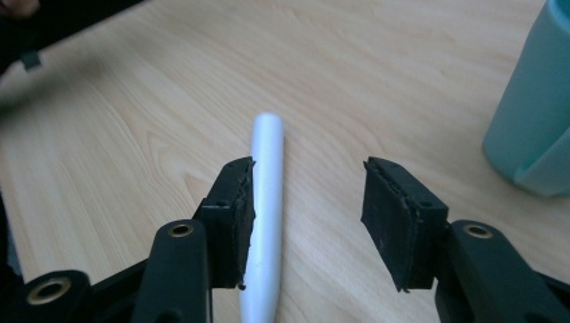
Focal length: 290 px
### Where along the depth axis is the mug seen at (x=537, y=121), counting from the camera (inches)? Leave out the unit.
6.1

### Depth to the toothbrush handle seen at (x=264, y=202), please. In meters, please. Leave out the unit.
0.192

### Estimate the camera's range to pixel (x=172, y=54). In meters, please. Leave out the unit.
0.351

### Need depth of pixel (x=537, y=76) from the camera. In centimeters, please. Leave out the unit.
14.7

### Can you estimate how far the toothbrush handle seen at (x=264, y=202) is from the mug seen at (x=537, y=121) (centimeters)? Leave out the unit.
16.0

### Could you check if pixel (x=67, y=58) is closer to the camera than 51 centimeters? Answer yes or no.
yes

